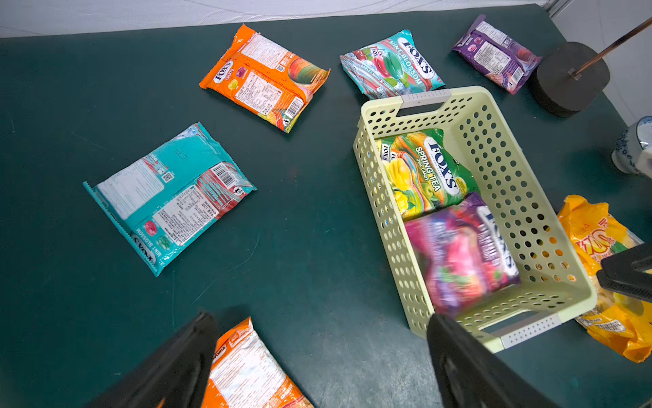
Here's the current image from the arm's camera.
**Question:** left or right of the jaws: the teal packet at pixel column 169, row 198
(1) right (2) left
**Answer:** 2

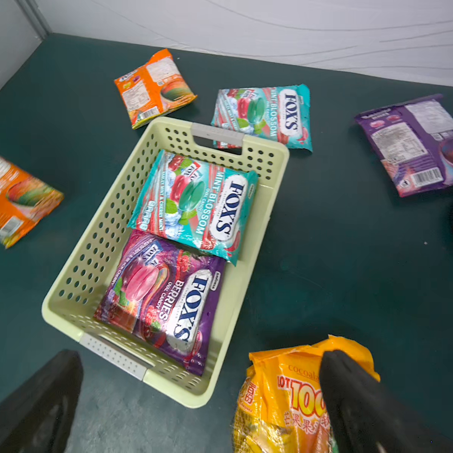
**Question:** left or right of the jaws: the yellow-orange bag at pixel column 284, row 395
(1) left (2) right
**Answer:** 2

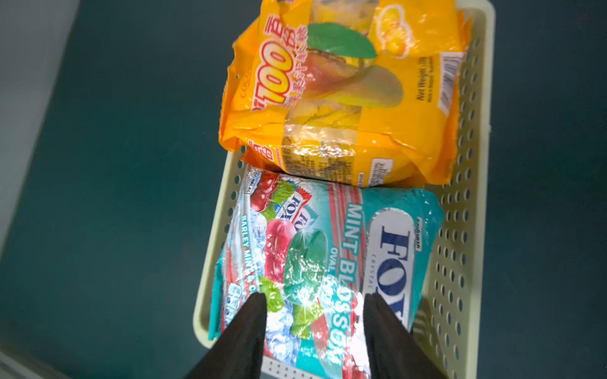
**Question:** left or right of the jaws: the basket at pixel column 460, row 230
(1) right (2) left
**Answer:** 1

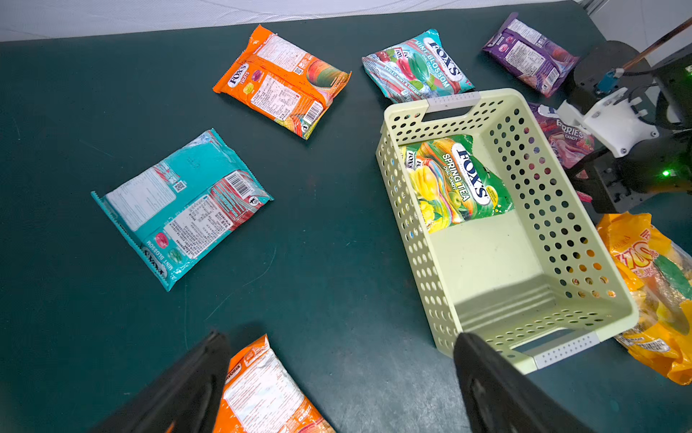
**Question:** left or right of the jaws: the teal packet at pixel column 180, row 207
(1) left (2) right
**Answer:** 1

